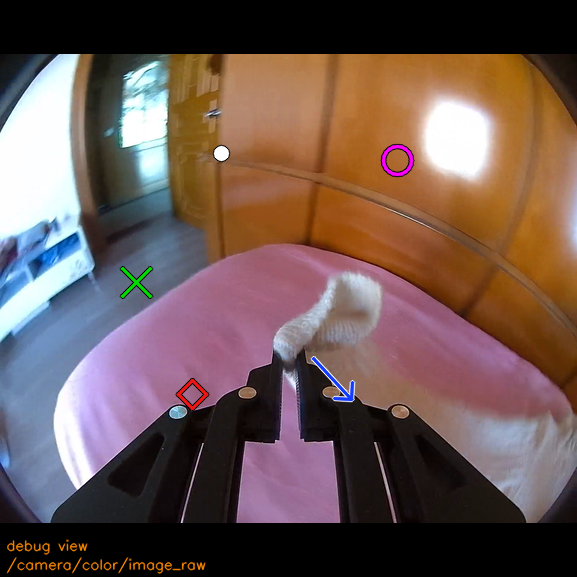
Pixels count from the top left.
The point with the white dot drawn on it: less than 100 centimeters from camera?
yes
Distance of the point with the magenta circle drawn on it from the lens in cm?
about 28.3 centimeters
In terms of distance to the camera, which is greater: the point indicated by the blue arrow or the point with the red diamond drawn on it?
the point with the red diamond drawn on it
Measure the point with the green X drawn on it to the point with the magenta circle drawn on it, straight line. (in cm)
about 154.9 centimeters
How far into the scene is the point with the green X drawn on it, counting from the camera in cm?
about 124.2 centimeters
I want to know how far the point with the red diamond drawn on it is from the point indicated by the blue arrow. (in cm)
about 19.2 centimeters
